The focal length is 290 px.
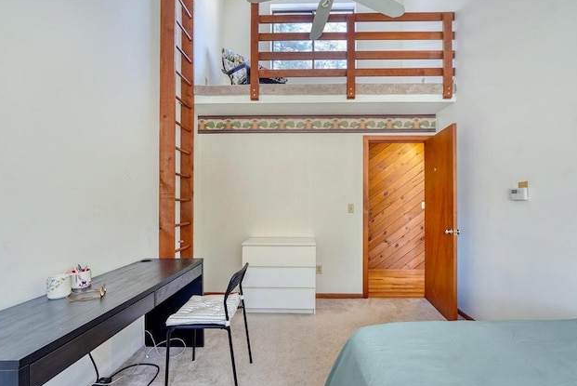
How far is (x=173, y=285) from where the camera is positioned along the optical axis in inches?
69.2

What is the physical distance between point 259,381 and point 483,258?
212 cm

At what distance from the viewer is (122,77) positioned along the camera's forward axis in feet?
6.63

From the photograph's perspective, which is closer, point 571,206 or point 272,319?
point 571,206

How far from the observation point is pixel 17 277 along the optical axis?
1.26 metres

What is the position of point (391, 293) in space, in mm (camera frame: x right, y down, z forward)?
(1299, 1264, 3669)

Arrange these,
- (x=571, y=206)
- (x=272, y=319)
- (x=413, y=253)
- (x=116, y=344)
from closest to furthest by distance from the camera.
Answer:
(x=571, y=206) → (x=116, y=344) → (x=272, y=319) → (x=413, y=253)

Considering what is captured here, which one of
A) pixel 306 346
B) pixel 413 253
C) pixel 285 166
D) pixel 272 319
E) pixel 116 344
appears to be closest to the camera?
pixel 116 344

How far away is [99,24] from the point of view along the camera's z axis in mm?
1787

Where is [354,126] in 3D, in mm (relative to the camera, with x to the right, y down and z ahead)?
(787, -799, 3475)

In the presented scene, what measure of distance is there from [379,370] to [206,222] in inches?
111

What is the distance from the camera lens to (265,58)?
2.90 m

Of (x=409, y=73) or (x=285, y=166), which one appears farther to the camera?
(x=285, y=166)

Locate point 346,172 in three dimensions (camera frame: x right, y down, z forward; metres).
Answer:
(0.69, -0.24, 3.47)

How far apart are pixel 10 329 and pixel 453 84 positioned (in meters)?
3.62

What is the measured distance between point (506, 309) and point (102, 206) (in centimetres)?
300

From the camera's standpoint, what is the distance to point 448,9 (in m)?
3.04

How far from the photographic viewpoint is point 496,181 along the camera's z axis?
2377mm

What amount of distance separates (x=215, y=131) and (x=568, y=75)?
3.09m

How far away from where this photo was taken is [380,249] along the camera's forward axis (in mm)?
4805

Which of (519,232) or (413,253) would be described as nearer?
(519,232)

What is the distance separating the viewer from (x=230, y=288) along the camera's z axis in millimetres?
1700

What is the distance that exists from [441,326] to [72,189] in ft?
6.54
